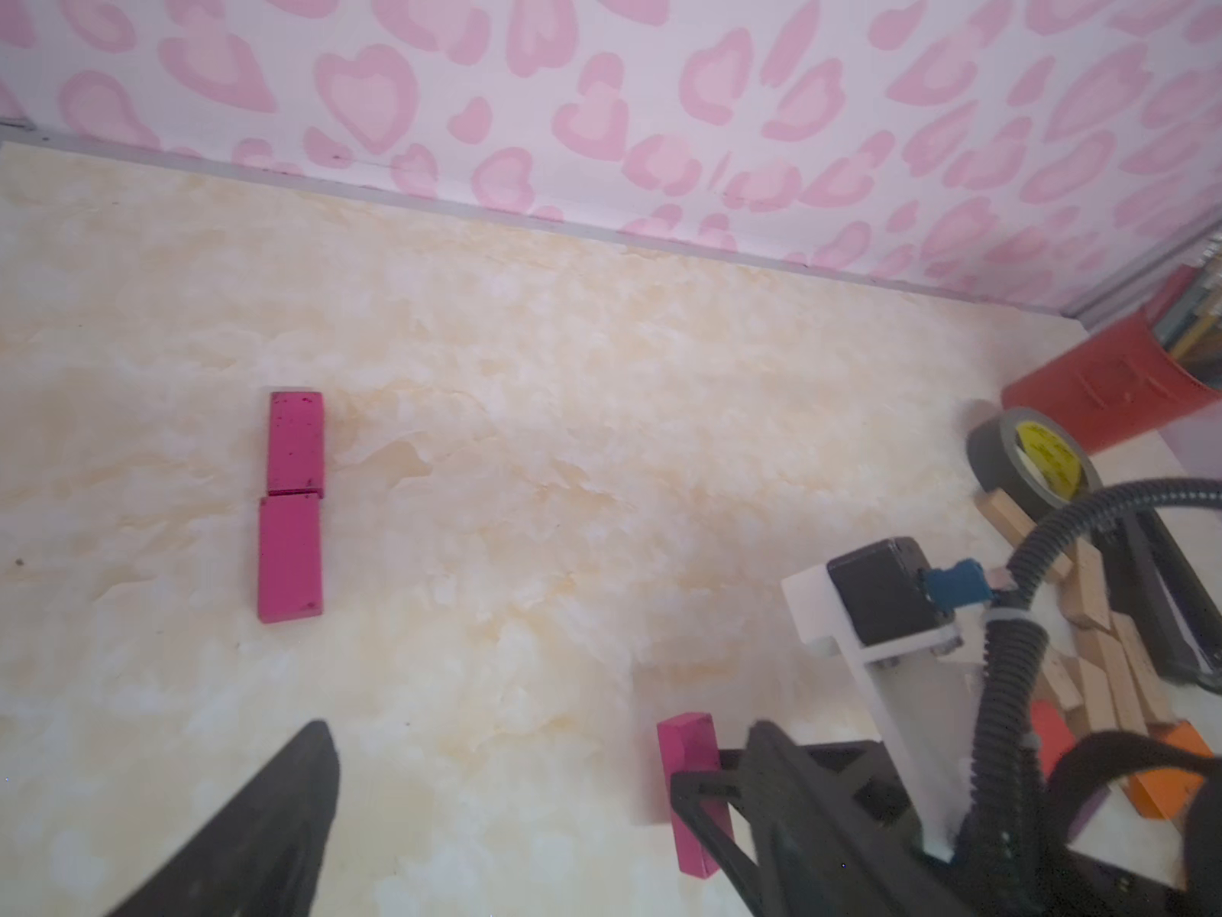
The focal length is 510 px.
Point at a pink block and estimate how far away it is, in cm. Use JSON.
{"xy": [292, 510], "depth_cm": 27.6}
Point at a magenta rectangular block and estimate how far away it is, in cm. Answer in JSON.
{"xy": [298, 409], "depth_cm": 30.2}
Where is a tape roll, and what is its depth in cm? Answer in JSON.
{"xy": [1031, 447], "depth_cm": 48.0}
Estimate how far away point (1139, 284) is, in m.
0.61
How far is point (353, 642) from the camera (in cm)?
26.7
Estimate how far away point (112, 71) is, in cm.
35.9
